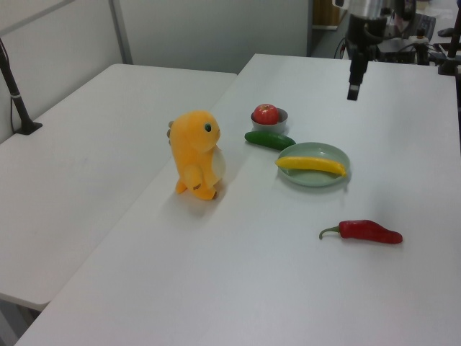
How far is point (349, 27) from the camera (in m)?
0.908
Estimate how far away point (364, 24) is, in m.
0.882
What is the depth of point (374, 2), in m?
0.849
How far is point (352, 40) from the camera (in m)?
0.908
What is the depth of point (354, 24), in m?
0.892
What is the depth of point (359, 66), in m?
0.890
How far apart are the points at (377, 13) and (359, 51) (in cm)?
8.1
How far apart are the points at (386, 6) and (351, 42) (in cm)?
9.2
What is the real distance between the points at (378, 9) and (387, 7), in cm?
1.9
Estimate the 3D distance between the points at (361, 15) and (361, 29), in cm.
2.9
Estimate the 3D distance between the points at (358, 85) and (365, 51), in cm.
7.0
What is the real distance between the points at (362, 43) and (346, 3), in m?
0.089
